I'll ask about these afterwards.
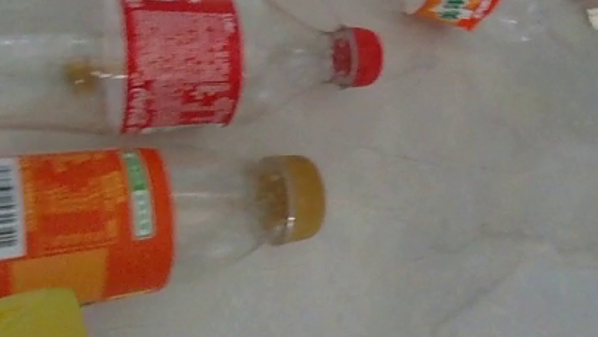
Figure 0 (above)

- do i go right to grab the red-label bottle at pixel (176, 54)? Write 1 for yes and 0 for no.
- 0
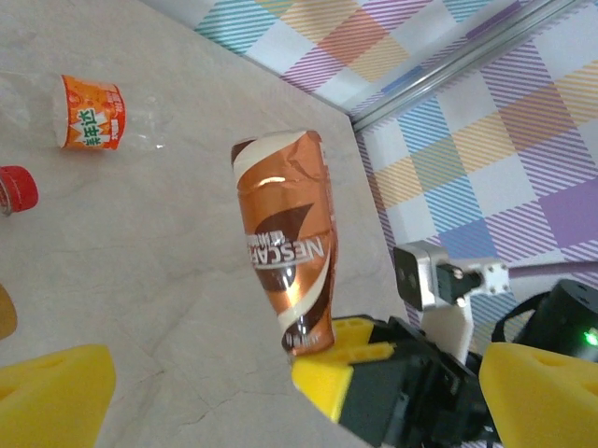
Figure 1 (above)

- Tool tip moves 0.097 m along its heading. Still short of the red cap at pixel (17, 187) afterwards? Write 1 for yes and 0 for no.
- 1
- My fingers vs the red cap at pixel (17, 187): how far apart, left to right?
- 0.177 m to the left or so.
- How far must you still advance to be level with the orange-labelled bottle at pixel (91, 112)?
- Still 0.221 m.
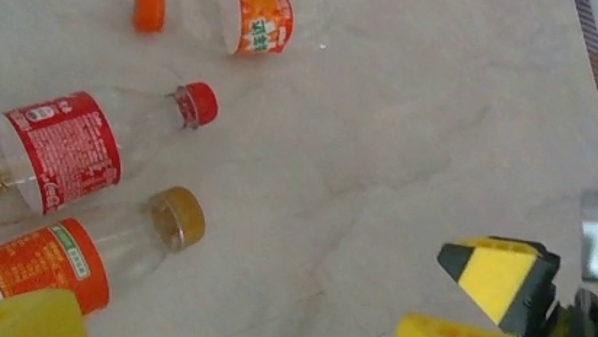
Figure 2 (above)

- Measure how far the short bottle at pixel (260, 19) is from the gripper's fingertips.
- My estimate: 0.359 m.
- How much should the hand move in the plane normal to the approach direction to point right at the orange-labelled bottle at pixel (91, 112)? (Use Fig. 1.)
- Move 0.155 m to the left and 0.028 m up to align with the orange-labelled bottle at pixel (91, 112).
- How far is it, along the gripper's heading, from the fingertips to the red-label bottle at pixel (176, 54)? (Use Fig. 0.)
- 0.135 m ahead.
